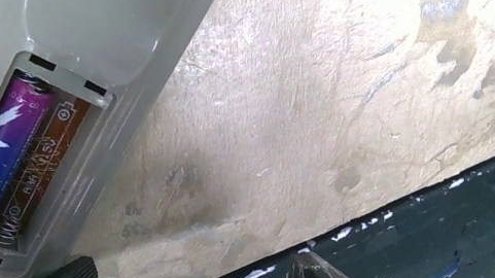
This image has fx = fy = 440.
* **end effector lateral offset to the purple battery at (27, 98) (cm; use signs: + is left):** +3.5
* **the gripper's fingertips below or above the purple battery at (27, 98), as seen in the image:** below
